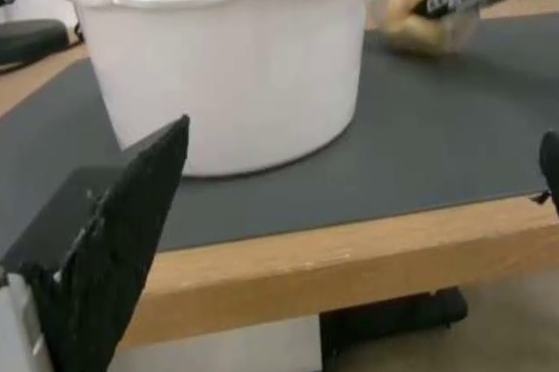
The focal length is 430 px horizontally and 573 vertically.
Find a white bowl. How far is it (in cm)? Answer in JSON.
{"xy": [243, 44], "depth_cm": 25.0}
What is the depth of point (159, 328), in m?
0.222
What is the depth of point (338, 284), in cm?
23.3
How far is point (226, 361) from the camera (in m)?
1.063
